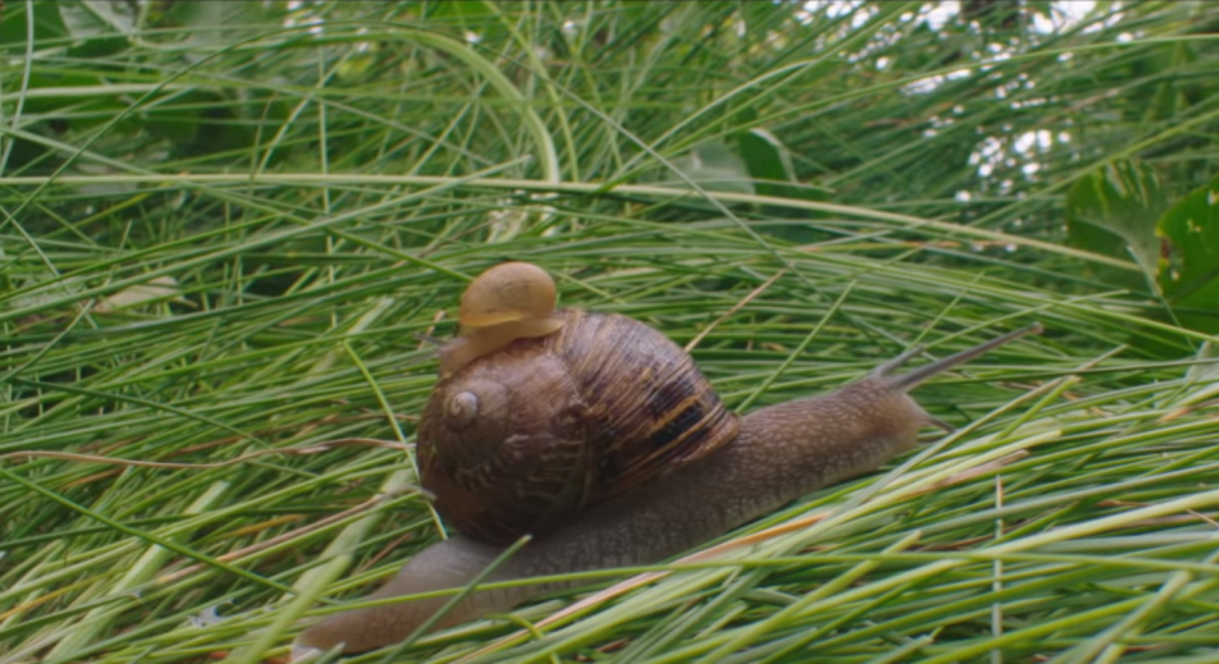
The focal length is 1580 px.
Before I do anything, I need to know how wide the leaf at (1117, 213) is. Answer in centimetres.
1.8 cm.
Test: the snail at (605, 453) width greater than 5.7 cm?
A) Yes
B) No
B) No
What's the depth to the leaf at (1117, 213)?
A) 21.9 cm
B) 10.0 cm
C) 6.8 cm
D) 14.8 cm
A) 21.9 cm
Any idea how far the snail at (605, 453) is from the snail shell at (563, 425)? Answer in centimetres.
0.6 cm.
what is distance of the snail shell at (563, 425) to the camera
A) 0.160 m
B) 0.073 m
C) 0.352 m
A) 0.160 m
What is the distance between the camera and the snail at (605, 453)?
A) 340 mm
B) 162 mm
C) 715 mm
B) 162 mm
